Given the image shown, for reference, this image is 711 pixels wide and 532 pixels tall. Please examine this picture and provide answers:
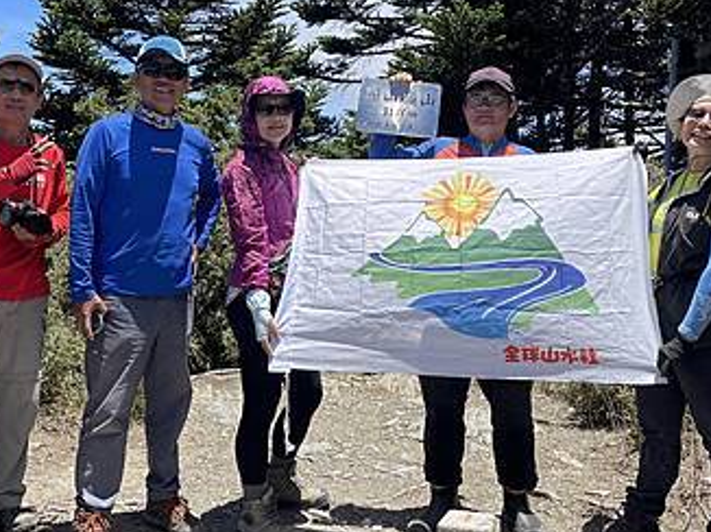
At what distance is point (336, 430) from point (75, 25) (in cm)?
2180

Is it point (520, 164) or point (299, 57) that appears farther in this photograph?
point (299, 57)

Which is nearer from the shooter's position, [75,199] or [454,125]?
[75,199]

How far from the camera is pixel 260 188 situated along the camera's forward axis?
4.47 m

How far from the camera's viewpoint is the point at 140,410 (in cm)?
684

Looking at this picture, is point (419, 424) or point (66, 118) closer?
point (419, 424)

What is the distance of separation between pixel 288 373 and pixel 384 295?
695mm

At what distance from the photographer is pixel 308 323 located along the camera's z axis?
14.6ft

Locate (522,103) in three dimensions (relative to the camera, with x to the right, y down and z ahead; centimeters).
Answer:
(434, -426, 2506)

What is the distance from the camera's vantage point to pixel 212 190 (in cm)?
454

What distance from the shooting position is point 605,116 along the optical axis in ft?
94.3

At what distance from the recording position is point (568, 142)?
2642 cm

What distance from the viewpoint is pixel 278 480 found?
5.02 metres

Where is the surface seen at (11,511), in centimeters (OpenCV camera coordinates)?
(-162, 115, 448)

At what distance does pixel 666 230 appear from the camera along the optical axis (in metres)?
4.33

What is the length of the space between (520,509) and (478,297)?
1.05 meters

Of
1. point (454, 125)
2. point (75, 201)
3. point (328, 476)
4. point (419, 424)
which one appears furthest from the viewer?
point (454, 125)

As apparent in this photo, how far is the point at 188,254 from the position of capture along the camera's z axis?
4334mm

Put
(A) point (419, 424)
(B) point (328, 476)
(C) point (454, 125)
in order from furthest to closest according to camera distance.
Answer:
(C) point (454, 125) → (A) point (419, 424) → (B) point (328, 476)

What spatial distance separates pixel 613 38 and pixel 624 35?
305 mm

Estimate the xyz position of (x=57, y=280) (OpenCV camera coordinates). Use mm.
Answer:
(-2322, 111, 7320)

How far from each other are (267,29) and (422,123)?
23.0 meters

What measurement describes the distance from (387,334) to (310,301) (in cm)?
39
